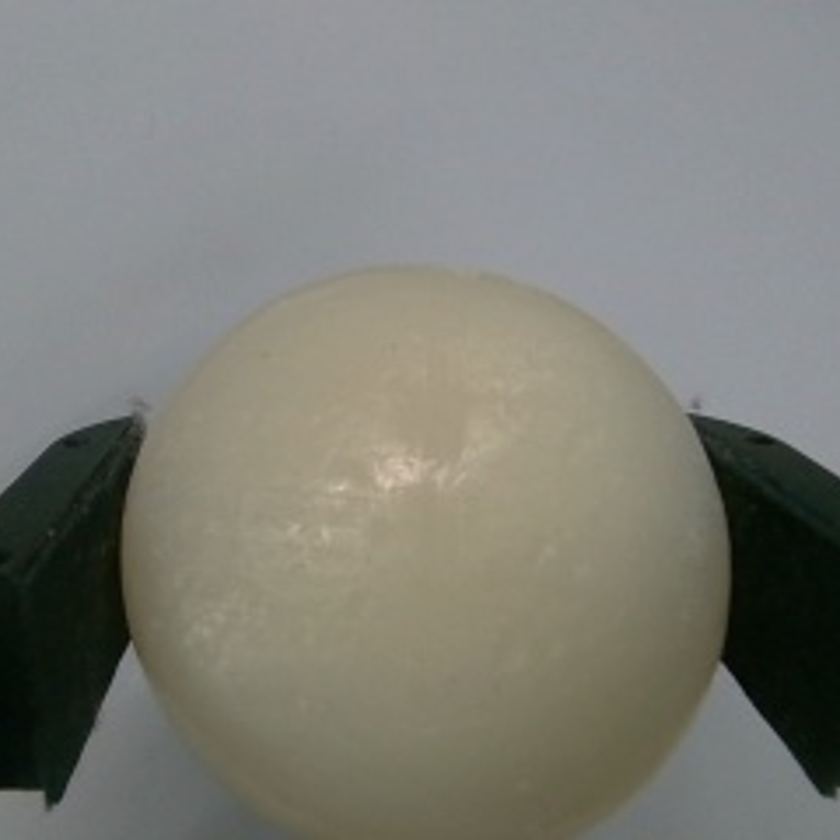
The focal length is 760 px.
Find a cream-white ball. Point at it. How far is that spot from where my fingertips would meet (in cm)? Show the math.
Where the fingertips would meet: at (394, 470), depth ≈ 11.4 cm
Cream-white ball: at (428, 561), depth ≈ 7.0 cm
Forward = object depth - fingertip depth = 7.0 - 11.4 = -4.4 cm
Right of the fingertips ≈ 0.0 cm
Down from the fingertips ≈ 0.6 cm
Distance = sqrt(forward^2 + right^2 + down^2) = sqrt((-4.4)^2 + 0.0^2 + 0.6^2) = 4.4 cm
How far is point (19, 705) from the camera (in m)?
0.067
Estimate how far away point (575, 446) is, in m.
0.074
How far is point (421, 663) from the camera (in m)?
0.068
